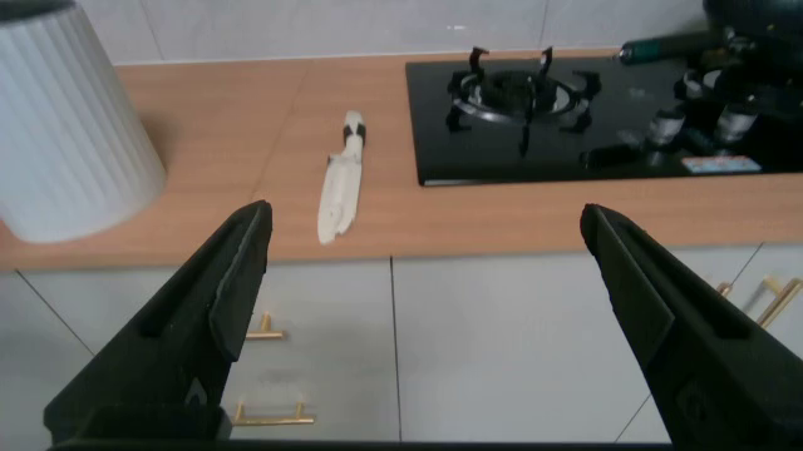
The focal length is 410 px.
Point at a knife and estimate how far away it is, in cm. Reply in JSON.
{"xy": [341, 191], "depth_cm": 44.2}
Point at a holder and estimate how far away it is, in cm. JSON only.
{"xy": [69, 125], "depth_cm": 36.9}
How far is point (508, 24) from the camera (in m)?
0.845
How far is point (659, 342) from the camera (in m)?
0.086
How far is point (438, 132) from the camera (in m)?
0.560
